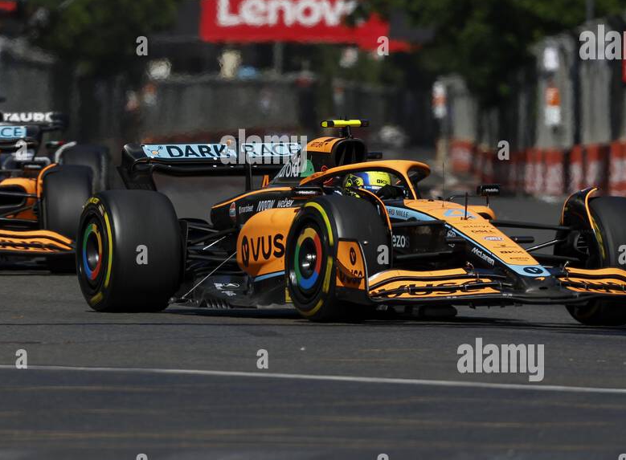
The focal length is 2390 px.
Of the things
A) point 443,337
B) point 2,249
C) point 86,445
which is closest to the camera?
point 86,445

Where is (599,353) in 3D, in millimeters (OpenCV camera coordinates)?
(1438, 620, 12045)

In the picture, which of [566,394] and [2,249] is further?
[2,249]

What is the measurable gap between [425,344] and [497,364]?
104 cm

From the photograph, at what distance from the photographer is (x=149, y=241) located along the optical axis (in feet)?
46.6

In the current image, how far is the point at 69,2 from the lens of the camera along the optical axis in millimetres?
73314

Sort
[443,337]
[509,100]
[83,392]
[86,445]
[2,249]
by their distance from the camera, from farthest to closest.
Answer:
1. [509,100]
2. [2,249]
3. [443,337]
4. [83,392]
5. [86,445]

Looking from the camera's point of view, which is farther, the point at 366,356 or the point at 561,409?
the point at 366,356

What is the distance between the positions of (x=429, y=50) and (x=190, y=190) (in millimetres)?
27374

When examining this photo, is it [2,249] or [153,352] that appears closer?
[153,352]

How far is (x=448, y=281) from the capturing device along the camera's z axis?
13.0 meters

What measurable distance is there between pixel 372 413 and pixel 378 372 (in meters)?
1.46

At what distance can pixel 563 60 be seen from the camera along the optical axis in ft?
171

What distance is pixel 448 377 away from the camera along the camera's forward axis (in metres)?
10.9

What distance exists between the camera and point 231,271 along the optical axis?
1497 cm

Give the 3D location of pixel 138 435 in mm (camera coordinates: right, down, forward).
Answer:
(-652, 769, 8948)

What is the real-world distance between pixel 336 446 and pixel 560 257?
555cm

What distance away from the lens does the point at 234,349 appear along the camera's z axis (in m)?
12.2

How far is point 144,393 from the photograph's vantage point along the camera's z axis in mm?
10181

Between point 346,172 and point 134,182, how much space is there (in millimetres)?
1938

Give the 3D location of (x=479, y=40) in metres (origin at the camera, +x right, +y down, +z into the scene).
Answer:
(4.16, -4.74, 59.84)

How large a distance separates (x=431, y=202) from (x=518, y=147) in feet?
152

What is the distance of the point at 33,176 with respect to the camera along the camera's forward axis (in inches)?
811
